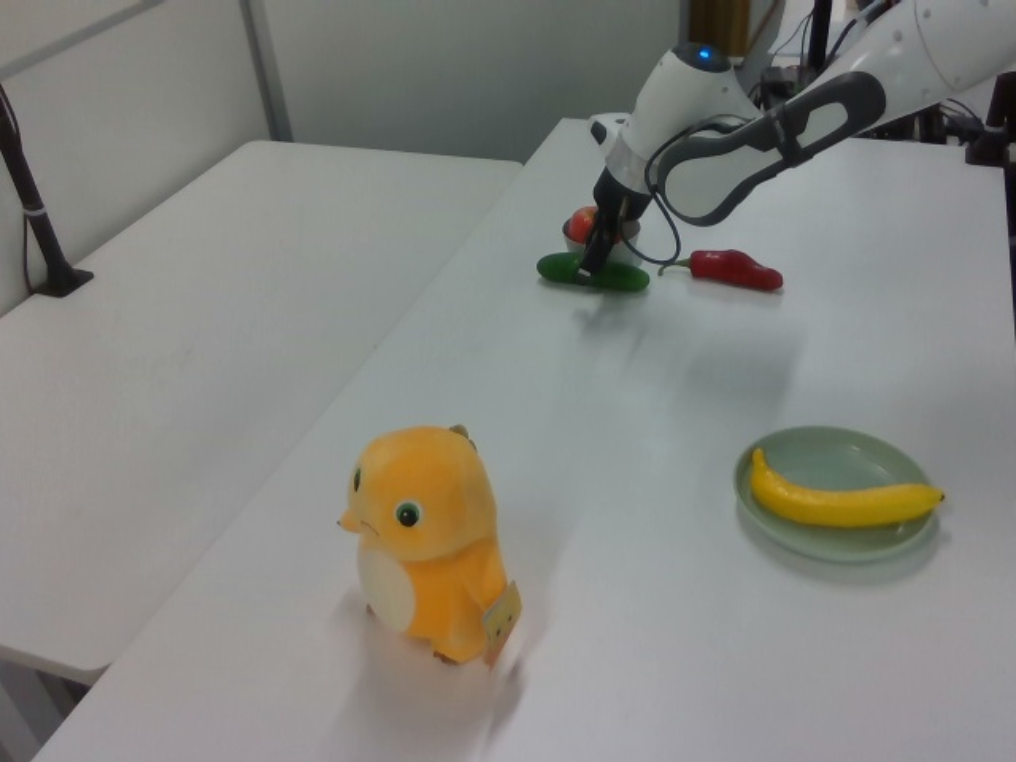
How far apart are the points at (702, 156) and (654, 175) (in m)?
0.142
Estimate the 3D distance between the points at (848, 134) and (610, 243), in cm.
35.1
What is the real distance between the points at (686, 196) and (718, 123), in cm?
10.6
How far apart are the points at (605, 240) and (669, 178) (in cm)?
18.3
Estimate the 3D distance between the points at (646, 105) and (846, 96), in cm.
25.3
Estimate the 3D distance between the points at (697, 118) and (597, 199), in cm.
18.1
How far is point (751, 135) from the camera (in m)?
1.023
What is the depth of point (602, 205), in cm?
125.9
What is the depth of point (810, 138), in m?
0.998
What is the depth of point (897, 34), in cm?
95.0
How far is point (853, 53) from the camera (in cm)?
97.5
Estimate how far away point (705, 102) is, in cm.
111.6
